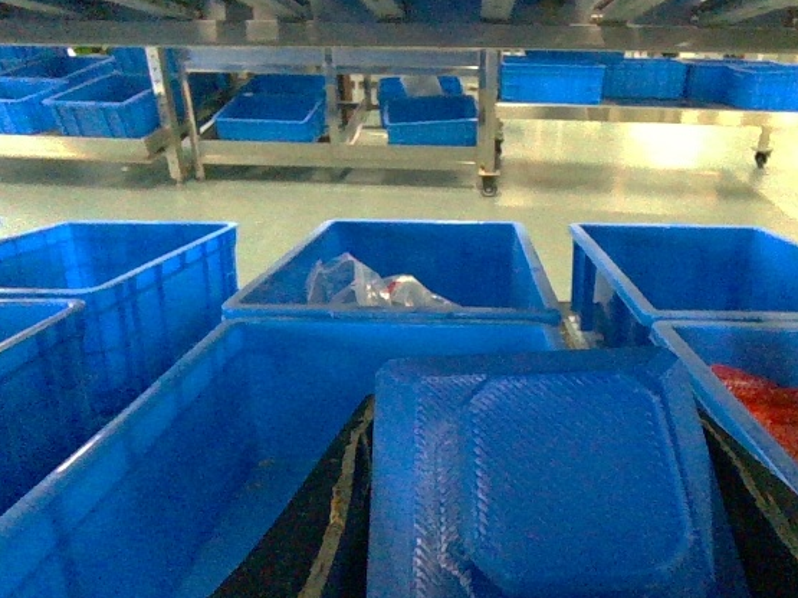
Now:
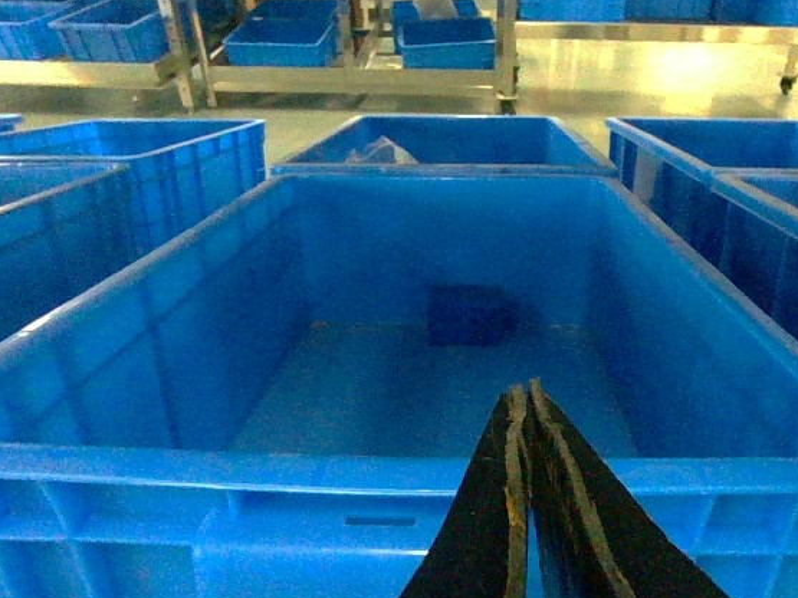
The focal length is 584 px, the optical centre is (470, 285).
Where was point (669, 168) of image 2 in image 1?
[619, 298]
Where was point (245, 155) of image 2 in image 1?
[214, 263]
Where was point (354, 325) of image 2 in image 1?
[301, 464]
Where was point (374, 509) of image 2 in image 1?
out of view
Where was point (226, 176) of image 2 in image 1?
[193, 287]
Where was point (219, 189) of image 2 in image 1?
[185, 300]
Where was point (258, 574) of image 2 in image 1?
out of view
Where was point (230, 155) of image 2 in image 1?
[198, 266]
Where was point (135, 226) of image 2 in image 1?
[91, 356]
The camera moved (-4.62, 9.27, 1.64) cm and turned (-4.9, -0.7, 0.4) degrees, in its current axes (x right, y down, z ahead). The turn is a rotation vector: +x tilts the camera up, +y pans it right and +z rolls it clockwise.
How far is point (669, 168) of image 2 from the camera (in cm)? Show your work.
Same point in image 1: (619, 298)
Lens distortion: small
Without the rotation = (619, 298) rotated by (4.9, 0.7, -0.4) degrees = (627, 247)
Shift in y = 247 - 168 = 79 px
Pixels from centre = 247 - 285 = -38 px
Depth = (focal length * move down - pixels from centre * move ahead) / shift = (584 * 9.27 - (-38) * 1.64) / 79 = (5413.68 - (-62.32)) / 79 = 5476 / 79 = 69.3 cm
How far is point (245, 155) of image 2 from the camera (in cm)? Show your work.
Same point in image 1: (214, 263)
Lens distortion: small
Without the rotation = (214, 263) rotated by (4.9, 0.7, -0.4) degrees = (220, 215)
Shift in y = 215 - 155 = 60 px
Pixels from centre = 215 - 285 = -70 px
Depth = (focal length * move down - pixels from centre * move ahead) / shift = (584 * 9.27 - (-70) * 1.64) / 60 = (5413.68 - (-114.8)) / 60 = 5528.48 / 60 = 92.1 cm
